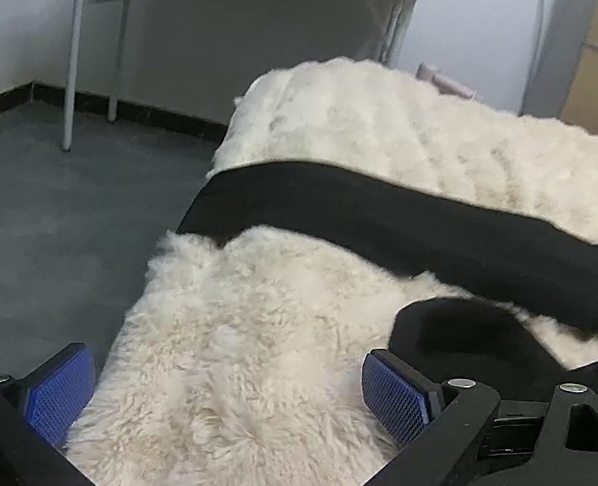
> What's the camera's distance to the point at x=462, y=240? I need it in millimeters.
373
> Is the black garment at x=450, y=221 more than 520 millimetres from where the picture was taken?
Nope
> How far is the point at x=149, y=127 from where the picture was taken? I need it in millimeters.
1833
> How far is the point at x=5, y=226 from where the picture was taken? I need it in millimeters.
1089
